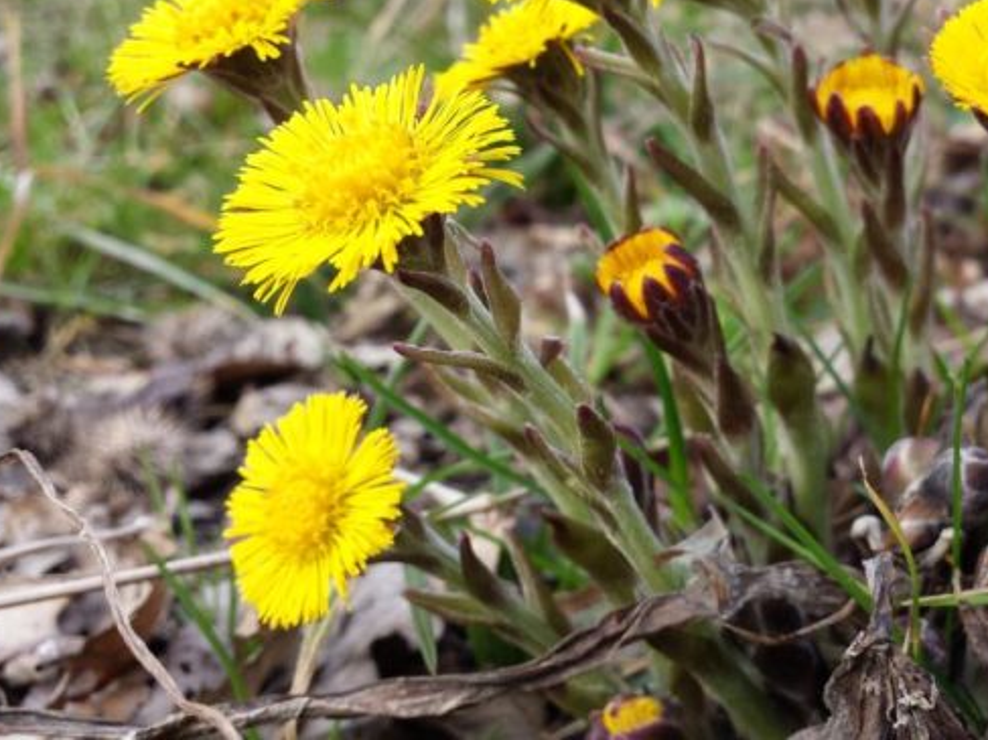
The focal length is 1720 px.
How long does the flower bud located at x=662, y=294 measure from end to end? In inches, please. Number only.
0.7
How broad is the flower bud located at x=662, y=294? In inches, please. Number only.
0.4
